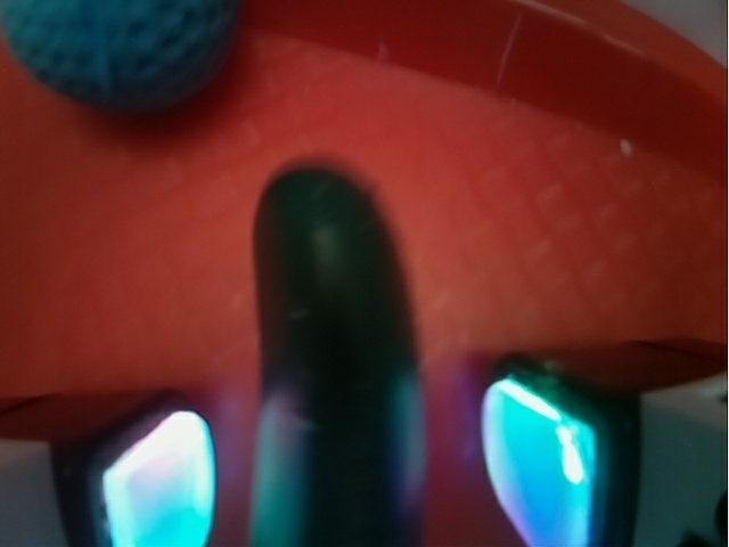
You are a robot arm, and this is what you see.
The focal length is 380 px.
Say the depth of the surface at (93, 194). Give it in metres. 0.089 metres.
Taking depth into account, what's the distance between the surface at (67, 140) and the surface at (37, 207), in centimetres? 1.8 centimetres.
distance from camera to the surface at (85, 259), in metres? 0.086 metres.
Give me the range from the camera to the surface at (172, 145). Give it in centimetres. 9.0 centimetres.
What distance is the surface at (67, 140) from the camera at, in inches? 3.5 inches.
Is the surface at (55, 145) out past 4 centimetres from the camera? Yes.
